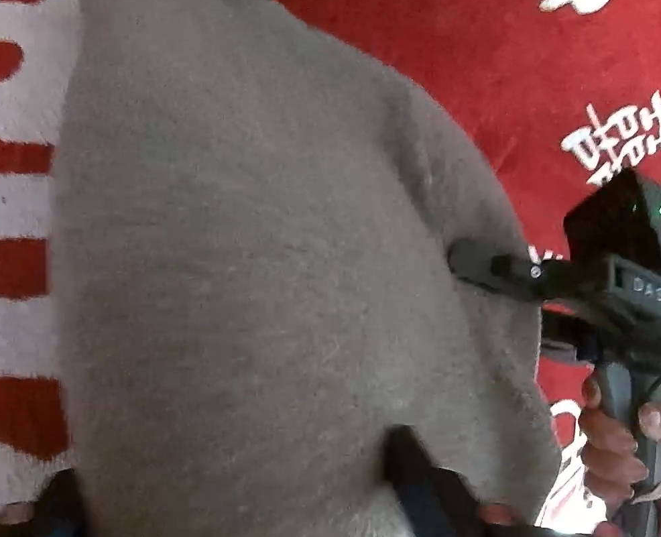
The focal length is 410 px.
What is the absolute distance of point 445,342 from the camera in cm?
14.2

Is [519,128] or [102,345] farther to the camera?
[519,128]

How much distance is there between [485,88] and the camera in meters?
0.273

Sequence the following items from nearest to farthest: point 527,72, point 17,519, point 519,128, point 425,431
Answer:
point 17,519 → point 425,431 → point 527,72 → point 519,128

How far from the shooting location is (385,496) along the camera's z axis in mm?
107

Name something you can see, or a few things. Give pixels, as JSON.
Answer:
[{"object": "grey fleecy garment", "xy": [254, 265]}]

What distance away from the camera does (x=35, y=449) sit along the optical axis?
89 mm

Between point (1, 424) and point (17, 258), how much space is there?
0.050 meters

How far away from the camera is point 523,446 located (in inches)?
5.86

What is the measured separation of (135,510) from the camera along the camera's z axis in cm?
7.7

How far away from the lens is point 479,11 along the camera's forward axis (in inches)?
7.64

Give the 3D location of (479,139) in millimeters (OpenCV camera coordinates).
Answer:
(132, -113, 333)

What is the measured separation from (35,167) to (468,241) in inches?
6.35

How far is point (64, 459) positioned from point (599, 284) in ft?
0.604

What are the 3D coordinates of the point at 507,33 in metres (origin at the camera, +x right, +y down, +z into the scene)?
(0.117, -0.149, 0.214)

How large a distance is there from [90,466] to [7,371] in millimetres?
42

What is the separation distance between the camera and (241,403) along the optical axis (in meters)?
0.096
